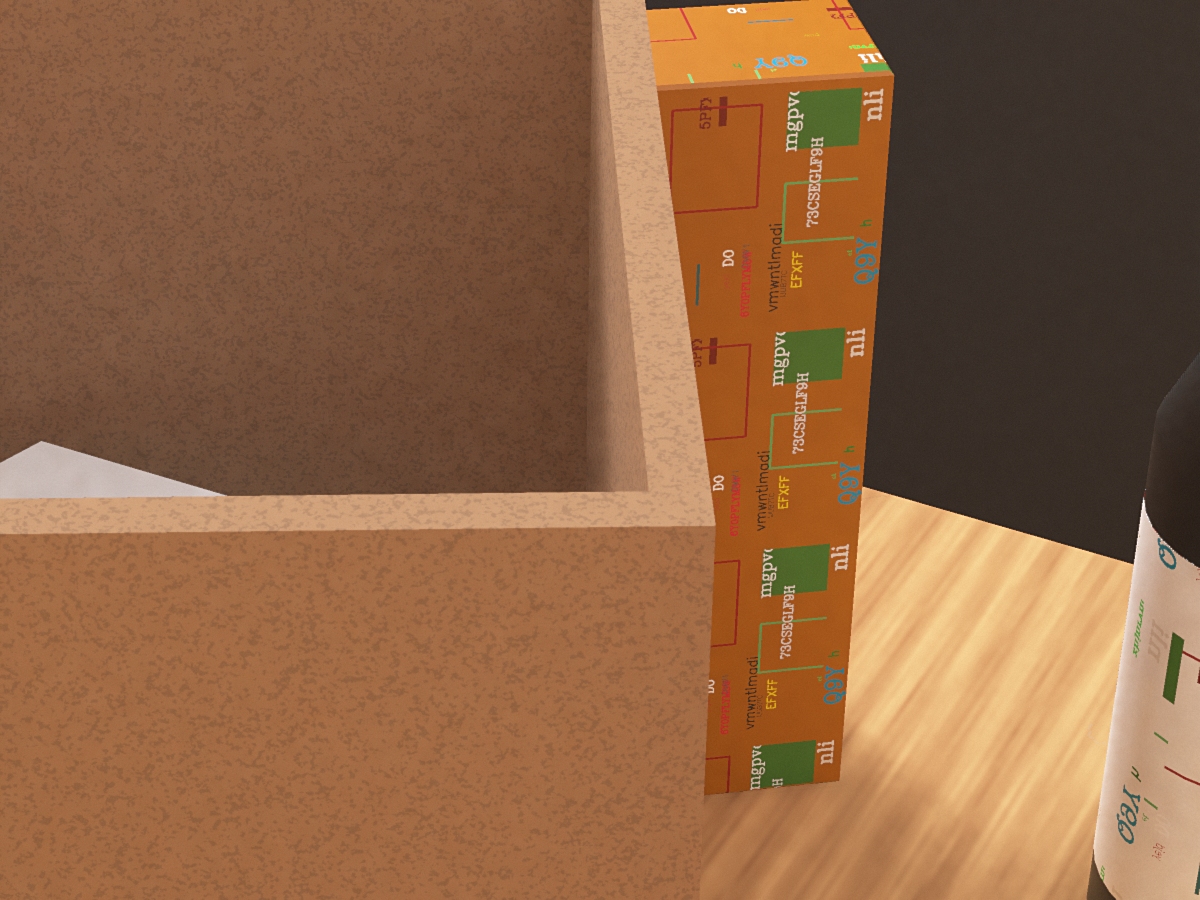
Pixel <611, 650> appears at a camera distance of 36.0 centimetres.
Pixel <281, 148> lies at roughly 53.2 centimetres from the camera.
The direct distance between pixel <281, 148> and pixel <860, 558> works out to 25.1 centimetres.
